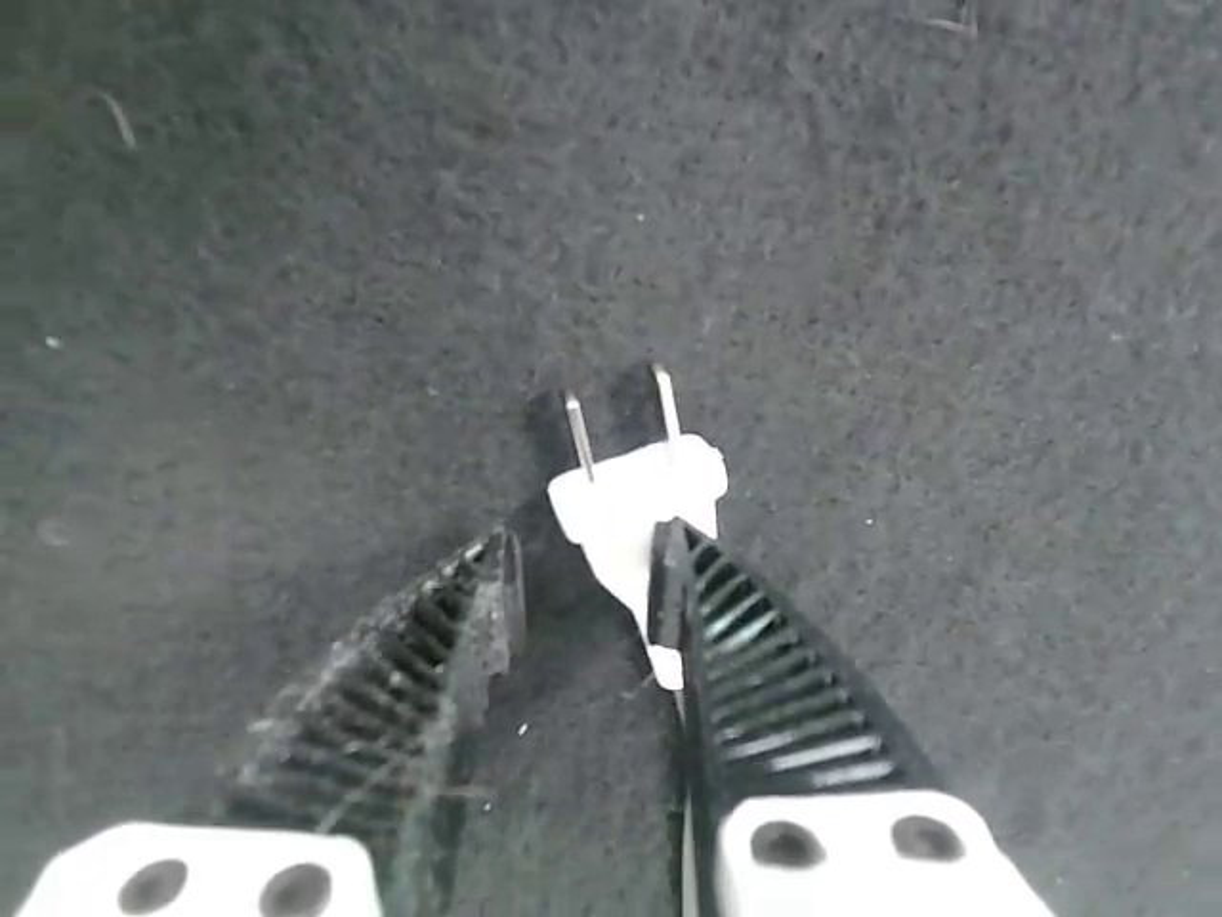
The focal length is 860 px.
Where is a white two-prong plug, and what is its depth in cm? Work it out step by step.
Location: (608, 501)
Endpoints: (589, 563), (727, 476)
Size in pixels = sqrt((727 - 589)^2 + (563 - 476)^2) = 163 px
True size ≈ 2.4 cm
Distance from the camera = focal length * true size / size in pixels = 860 * 2.4 / 163 = 12.7 cm
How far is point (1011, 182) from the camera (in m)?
0.122
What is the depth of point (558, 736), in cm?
14.2
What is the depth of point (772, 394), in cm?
12.7
